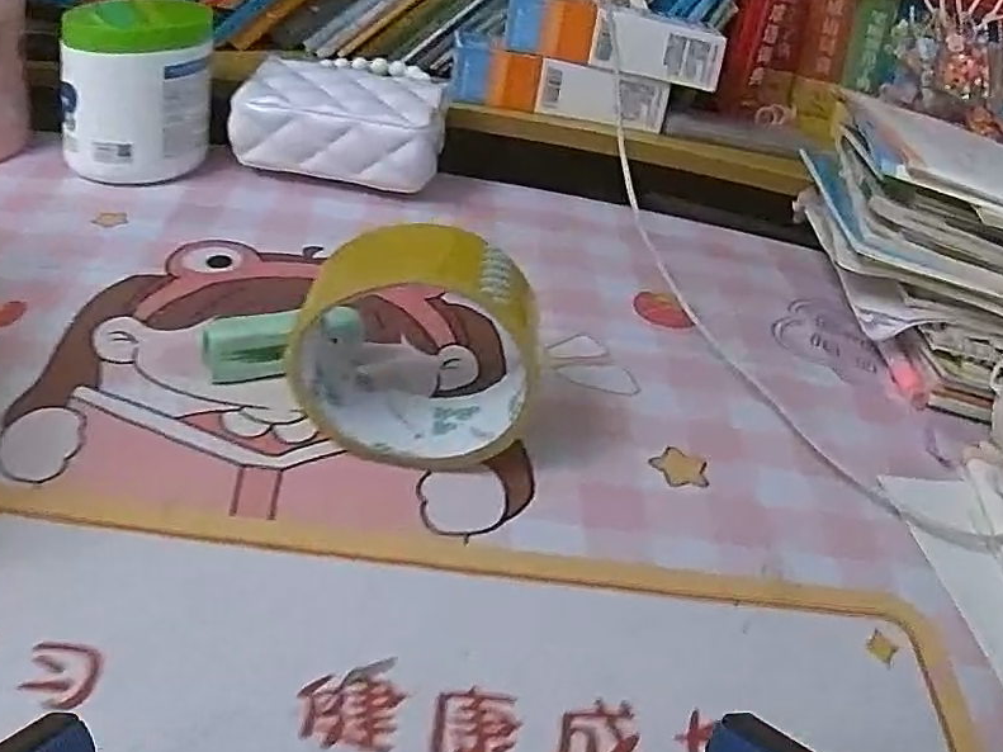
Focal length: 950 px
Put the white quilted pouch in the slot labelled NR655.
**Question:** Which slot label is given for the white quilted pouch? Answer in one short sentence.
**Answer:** The pouch should go in slot NR655.

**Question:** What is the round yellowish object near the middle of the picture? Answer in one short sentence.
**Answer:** It is a roll of packing tape.

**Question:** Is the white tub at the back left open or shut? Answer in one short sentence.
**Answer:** The tub is shut.

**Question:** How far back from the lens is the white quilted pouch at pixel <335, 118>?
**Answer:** 19.9 inches

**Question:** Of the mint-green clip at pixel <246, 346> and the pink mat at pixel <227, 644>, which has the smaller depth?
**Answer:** the pink mat

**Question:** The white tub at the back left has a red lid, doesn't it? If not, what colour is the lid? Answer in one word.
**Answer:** Green

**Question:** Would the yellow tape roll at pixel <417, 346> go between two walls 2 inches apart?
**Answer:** nope

